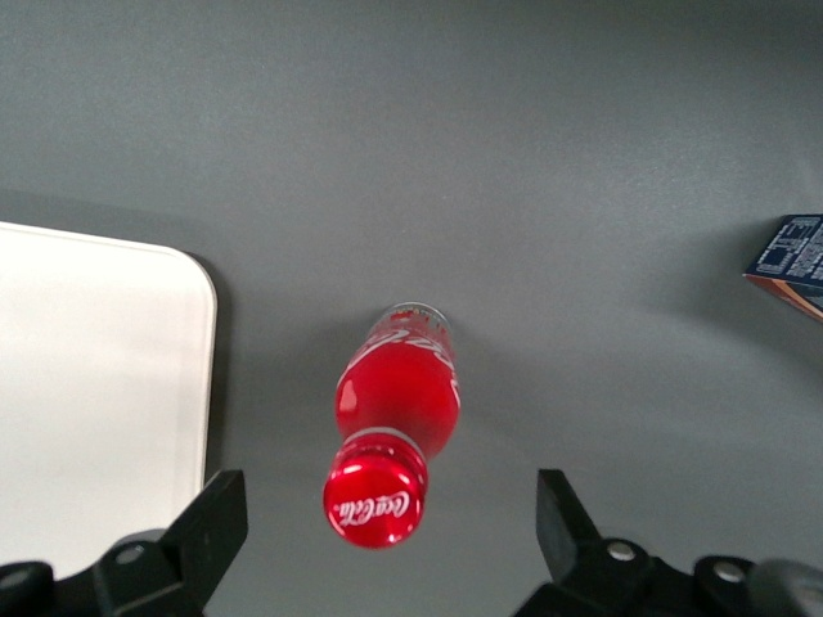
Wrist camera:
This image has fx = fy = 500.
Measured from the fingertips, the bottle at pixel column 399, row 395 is 3.2cm away.
